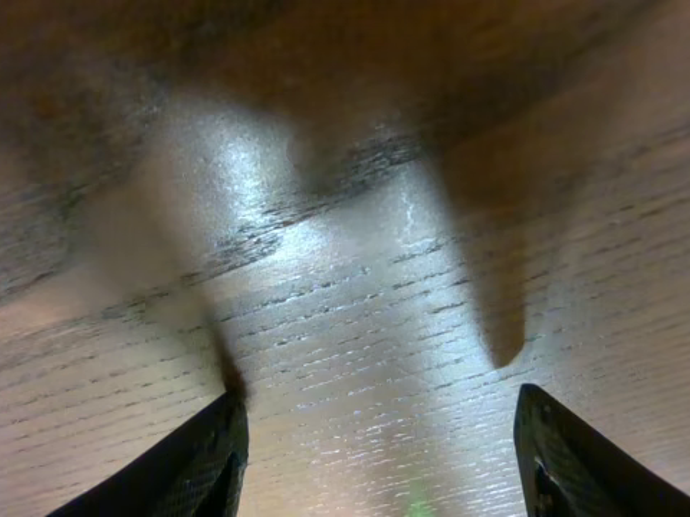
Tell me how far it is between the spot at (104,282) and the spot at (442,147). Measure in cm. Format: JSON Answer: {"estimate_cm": 5.0}
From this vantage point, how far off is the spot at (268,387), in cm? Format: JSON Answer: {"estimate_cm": 9.0}
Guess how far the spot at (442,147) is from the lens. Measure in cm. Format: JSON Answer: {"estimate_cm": 5.5}
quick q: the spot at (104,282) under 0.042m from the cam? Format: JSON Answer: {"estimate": false}
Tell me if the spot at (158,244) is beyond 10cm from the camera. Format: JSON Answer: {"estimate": false}
